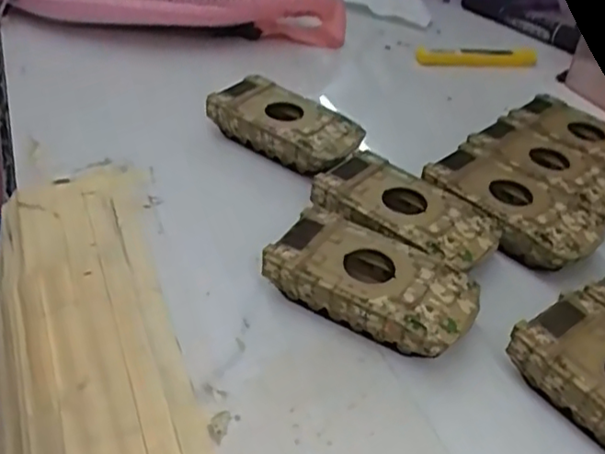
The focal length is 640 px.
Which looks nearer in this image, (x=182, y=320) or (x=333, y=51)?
(x=182, y=320)

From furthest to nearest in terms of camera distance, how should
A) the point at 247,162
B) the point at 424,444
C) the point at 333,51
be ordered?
1. the point at 333,51
2. the point at 247,162
3. the point at 424,444

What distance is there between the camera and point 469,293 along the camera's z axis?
297 mm

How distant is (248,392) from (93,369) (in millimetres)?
64

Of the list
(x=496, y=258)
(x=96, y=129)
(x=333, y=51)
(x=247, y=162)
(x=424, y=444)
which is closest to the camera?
(x=424, y=444)

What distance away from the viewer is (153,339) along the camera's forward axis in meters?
0.280

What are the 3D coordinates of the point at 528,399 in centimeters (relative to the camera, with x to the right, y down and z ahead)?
(9.9, 7.6, 28.1)

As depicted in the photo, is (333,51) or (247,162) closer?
(247,162)

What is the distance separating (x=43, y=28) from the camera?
506mm

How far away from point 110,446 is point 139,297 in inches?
3.06

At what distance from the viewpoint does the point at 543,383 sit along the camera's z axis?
271 mm

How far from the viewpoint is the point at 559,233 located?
335mm

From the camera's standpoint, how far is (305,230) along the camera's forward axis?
0.313m

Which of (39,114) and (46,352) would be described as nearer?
(46,352)

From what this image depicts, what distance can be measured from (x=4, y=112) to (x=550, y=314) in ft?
1.169

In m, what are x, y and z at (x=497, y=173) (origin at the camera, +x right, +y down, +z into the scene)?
(0.113, -0.031, 0.371)

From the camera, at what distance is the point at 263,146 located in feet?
1.293

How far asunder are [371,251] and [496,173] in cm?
10.7

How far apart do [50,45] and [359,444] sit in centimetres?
42.1

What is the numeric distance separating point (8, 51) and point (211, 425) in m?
0.389

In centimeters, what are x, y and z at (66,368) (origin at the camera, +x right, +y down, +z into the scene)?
(-9.6, 5.8, 26.1)

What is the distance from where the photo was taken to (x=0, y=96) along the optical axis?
44.0 centimetres

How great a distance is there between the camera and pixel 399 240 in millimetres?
319
